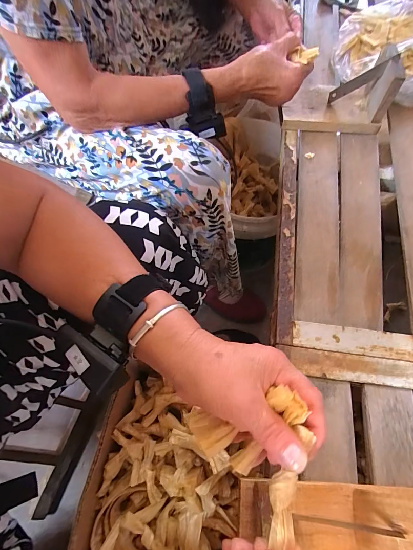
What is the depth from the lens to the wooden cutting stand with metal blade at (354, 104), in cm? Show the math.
Opposite edges: (279, 121), (405, 78)
True span across the view ≈ 20.6 cm
Apparent span = √((405 - 279)² + (121 - 78)²) = 133 px
Focal length ≈ 300 px
Distance = focal length × true span / apparent span = 300 × 20.6 / 133 = 46.5 cm
